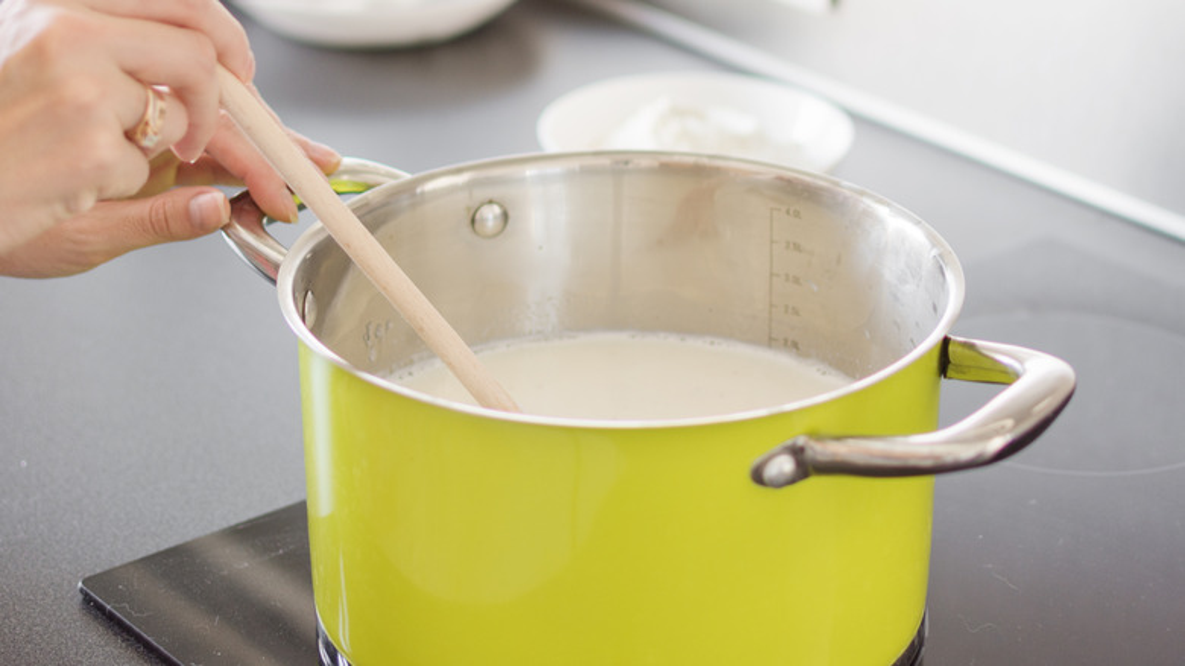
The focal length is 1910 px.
Question: I want to know how far the wooden spoon near [359, 241] is from the white bowl near [701, 120].
Answer: 369 mm.

Question: How far off is the wooden spoon from whoever took this picture?
Answer: 586 mm.

Question: Camera-to-white bowl near [701, 120] range?
Answer: 925 mm.

